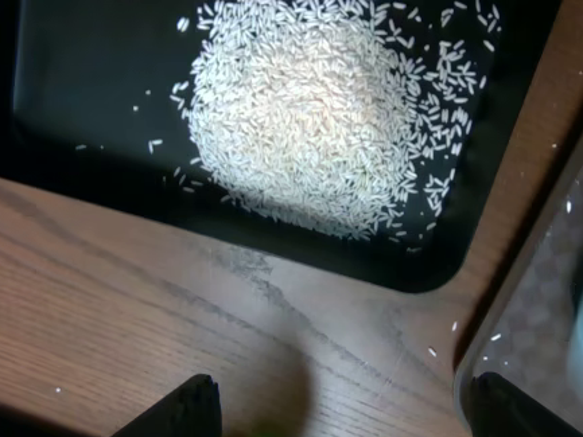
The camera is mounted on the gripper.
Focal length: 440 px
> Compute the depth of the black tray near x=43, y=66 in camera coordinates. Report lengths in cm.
23.8 centimetres
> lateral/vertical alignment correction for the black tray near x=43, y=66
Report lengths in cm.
left by 16.3 centimetres / up by 5.5 centimetres
